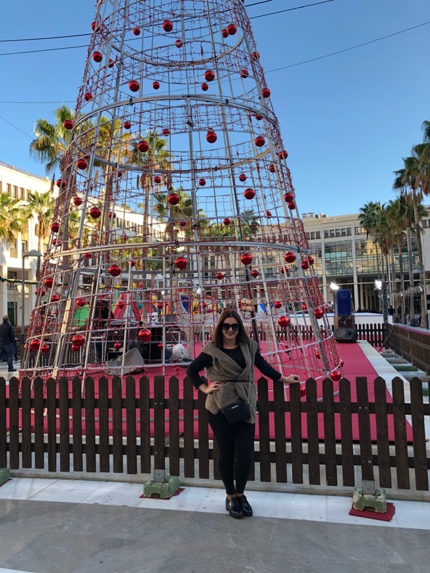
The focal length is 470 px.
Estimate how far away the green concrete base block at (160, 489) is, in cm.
455.5
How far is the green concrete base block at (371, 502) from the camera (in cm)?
407.0
